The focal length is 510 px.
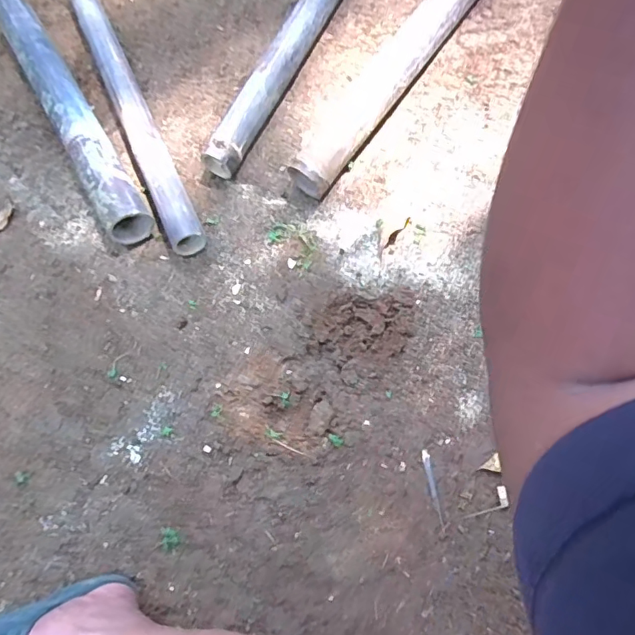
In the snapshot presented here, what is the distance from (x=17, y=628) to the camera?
562 mm

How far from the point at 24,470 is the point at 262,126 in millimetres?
654

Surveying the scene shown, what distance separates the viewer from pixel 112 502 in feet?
2.357

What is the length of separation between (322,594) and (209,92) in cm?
86.0

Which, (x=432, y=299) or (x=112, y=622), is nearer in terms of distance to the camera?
(x=112, y=622)

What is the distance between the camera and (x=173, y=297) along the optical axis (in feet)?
2.740

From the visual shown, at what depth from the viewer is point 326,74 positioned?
0.953 metres

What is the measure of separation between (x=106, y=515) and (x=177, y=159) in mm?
588

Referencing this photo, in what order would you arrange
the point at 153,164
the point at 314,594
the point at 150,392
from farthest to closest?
the point at 153,164 > the point at 150,392 > the point at 314,594

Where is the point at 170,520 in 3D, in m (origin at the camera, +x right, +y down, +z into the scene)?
(-0.200, 0.278, 0.700)

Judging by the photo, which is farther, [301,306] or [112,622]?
[301,306]

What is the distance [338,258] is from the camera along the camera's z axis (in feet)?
2.691

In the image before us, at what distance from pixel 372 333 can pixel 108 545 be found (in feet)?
1.540

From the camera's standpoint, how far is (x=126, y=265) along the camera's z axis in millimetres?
860

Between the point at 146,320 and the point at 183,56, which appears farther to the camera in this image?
the point at 183,56

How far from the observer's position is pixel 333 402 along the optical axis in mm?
739

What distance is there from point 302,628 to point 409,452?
0.866 feet

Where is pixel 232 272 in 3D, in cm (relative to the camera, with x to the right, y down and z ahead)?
(-13.5, -7.2, 83.7)

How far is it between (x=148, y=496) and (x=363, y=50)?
2.784ft

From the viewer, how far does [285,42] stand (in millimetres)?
913

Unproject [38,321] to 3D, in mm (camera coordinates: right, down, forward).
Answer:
(-437, 8, 837)

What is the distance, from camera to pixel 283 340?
775mm

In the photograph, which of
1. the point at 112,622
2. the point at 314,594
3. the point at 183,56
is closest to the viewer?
the point at 112,622
